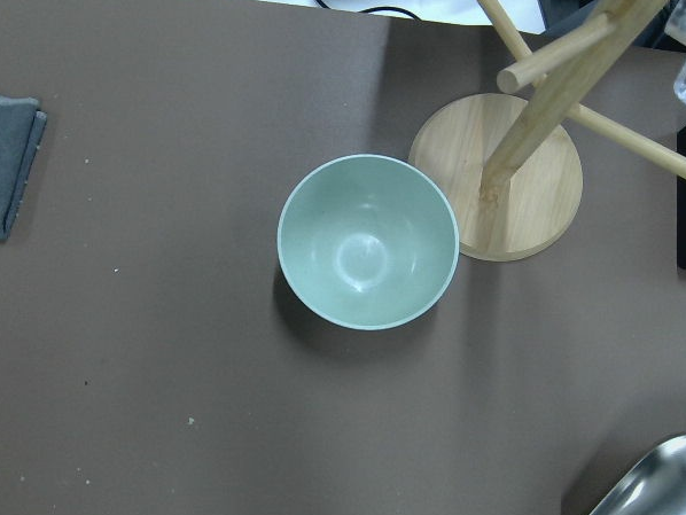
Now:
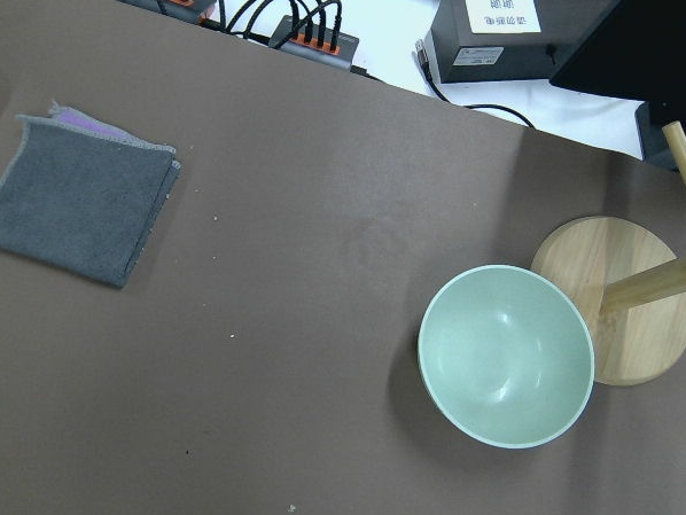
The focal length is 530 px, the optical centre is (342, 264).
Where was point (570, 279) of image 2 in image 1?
[447, 162]
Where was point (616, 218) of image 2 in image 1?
[492, 94]
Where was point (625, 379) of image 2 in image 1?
[512, 252]
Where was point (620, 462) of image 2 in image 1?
[515, 334]
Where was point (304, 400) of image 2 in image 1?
[193, 320]
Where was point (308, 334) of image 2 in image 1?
[189, 257]
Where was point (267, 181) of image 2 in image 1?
[134, 117]
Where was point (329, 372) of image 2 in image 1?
[215, 289]
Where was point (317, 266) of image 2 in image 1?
[192, 191]
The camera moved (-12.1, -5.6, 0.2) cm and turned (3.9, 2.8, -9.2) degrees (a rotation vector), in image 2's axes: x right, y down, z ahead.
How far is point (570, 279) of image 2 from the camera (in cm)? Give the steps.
Match in image 1: (447, 162)
Lens distortion: small
With the camera's turn undone = (447, 162) rotated by (-3.9, -2.8, 9.2) degrees = (431, 215)
Shift in x = 431 - 570 = -139 px
Pixels from centre = 431 - 342 = 89 px
Depth = (focal length * move right - pixels from centre * move ahead) / shift = (530 * (-12.1) - 89 * 0.2) / (-139) = (-6413 - 17.8) / (-139) = -6430.8 / (-139) = 46.3 cm
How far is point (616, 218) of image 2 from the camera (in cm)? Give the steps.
Match in image 1: (492, 94)
Lens distortion: small
With the camera's turn undone = (492, 94) rotated by (-3.9, -2.8, 9.2) degrees = (484, 158)
Shift in x = 484 - 616 = -132 px
Pixels from centre = 484 - 342 = 142 px
Depth = (focal length * move right - pixels from centre * move ahead) / shift = (530 * (-12.1) - 142 * 0.2) / (-132) = (-6413 - 28.4) / (-132) = -6441.4 / (-132) = 48.8 cm
